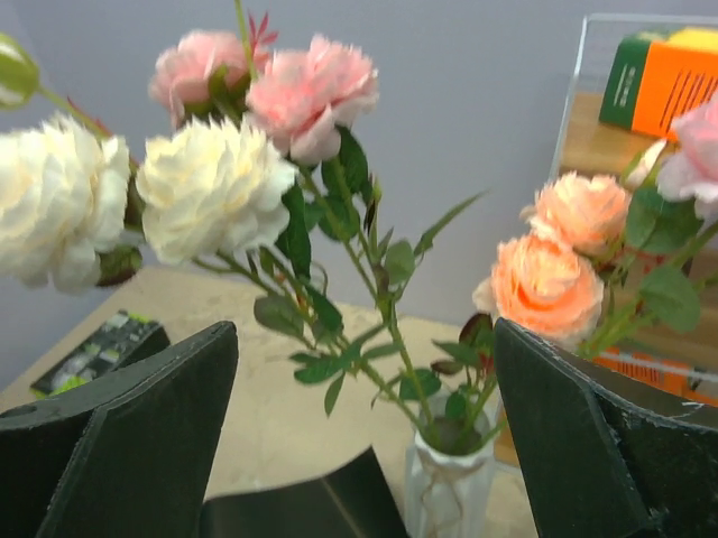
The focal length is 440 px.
**Is the beige lettered ribbon less than 480mm from the gripper's fingertips? Return JSON.**
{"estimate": true}

**From the wrist camera, does the pink rose at (x=315, y=90) show up left or right of the gripper? Return JSON.**
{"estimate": "left"}

**Along the tool's pointing axis, how far past the tip is the pink rose at (x=315, y=90) (millimetres)? Return JSON.**
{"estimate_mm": 106}

